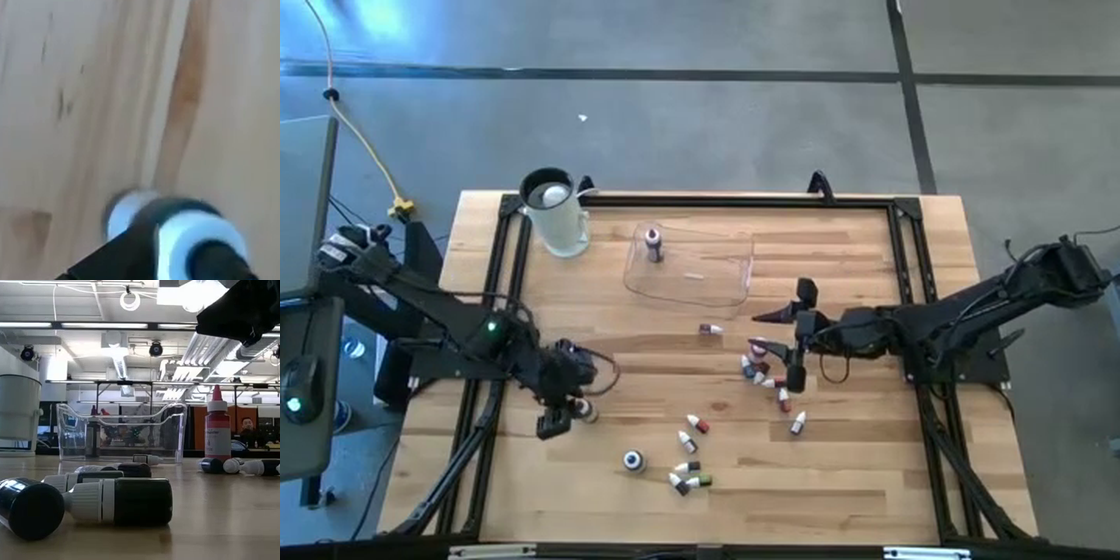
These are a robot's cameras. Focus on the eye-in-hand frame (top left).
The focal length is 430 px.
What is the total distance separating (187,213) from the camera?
135 mm

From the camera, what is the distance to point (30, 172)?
0.675 ft

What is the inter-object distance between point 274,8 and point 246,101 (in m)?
0.057

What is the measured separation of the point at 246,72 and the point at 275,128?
0.036 metres

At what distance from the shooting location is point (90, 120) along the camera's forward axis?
21.3cm

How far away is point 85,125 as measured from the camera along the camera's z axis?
8.37 inches

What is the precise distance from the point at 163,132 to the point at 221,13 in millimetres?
73

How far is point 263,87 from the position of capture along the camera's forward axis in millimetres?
236

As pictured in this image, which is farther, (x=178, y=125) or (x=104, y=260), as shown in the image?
(x=178, y=125)

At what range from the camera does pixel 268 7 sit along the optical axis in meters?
0.240

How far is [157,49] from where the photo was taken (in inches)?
8.78

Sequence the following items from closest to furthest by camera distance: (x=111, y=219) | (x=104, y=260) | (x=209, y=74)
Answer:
1. (x=104, y=260)
2. (x=111, y=219)
3. (x=209, y=74)

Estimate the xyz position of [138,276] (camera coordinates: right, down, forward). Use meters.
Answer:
(0.000, 0.026, 0.079)

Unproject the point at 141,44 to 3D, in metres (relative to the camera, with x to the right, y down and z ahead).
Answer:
(0.002, -0.048, 0.221)

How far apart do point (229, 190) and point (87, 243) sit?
0.079m

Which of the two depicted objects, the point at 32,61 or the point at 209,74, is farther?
the point at 209,74

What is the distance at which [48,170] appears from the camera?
20.7 cm

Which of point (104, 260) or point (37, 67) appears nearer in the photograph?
point (104, 260)

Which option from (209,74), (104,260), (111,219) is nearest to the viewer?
(104,260)

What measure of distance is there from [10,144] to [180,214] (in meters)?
0.101

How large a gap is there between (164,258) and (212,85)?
0.127 metres

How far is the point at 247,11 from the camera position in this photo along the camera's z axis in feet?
0.776

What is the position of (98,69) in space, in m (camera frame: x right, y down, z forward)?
(-0.019, -0.034, 0.216)
